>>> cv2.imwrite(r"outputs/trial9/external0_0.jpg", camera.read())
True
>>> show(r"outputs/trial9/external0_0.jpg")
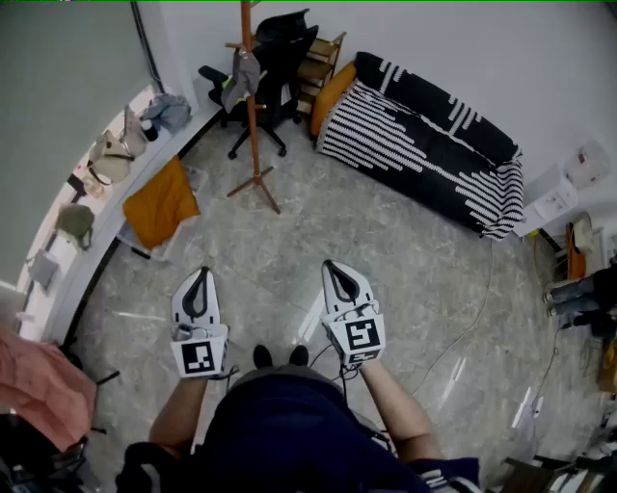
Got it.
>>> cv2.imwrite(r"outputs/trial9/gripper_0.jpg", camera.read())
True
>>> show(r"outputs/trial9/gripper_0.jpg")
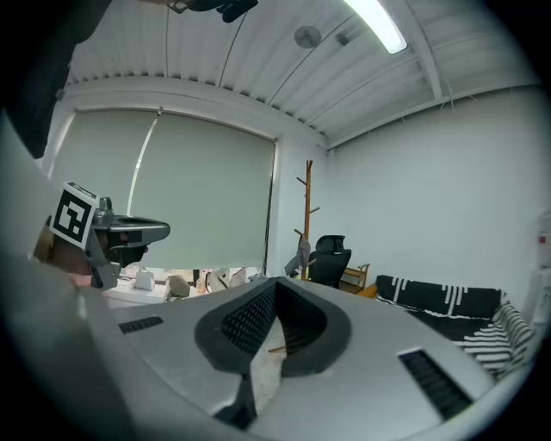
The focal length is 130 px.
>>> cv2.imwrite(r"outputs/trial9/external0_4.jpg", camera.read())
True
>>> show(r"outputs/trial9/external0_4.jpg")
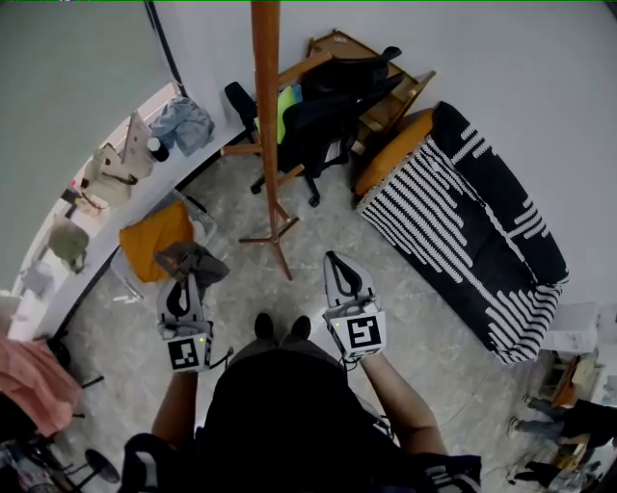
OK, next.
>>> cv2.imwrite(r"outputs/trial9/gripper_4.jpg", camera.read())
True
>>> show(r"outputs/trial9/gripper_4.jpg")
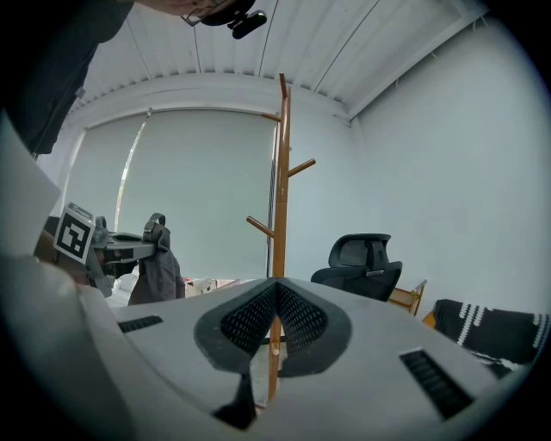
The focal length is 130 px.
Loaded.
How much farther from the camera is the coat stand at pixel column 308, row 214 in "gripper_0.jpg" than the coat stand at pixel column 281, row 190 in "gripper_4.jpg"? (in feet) 2.0 ft
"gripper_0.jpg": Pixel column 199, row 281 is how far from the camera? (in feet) Roughly 4.3 ft
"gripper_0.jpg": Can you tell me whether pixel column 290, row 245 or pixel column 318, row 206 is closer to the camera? Pixel column 290, row 245
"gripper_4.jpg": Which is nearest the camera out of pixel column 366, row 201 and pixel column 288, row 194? Pixel column 288, row 194
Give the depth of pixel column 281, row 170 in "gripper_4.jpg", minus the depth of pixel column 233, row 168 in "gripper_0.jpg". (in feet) -4.4 ft
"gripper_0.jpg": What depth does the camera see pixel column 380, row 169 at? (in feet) Roughly 5.0 ft
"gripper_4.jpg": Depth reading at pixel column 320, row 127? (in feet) Roughly 4.5 ft
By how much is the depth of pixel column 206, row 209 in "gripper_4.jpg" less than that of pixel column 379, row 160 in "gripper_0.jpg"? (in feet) 0.9 ft
